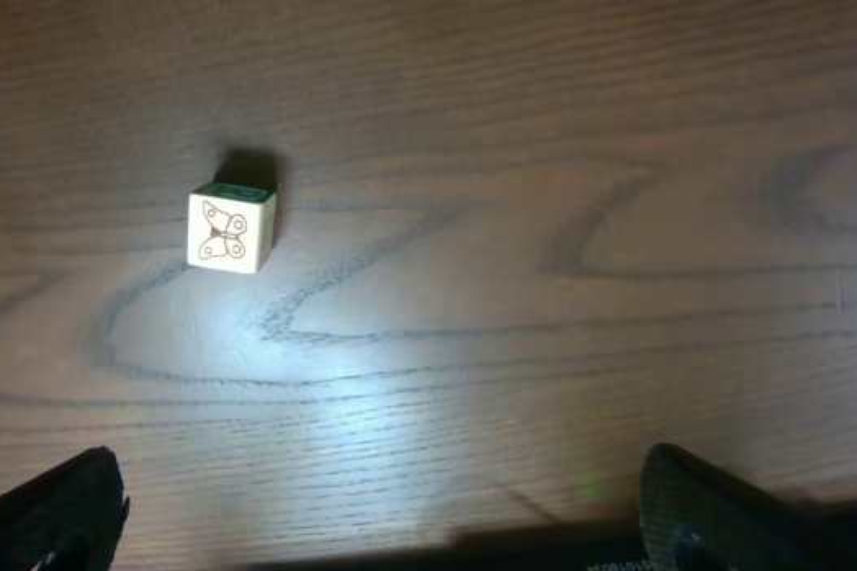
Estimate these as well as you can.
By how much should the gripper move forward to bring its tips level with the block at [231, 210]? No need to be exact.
13 cm.

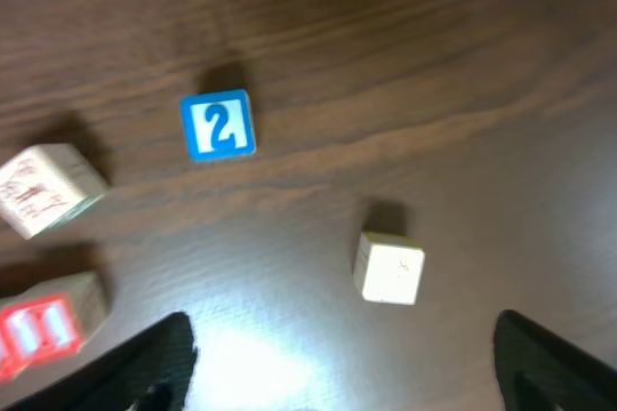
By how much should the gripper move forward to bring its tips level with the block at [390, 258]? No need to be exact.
10 cm.

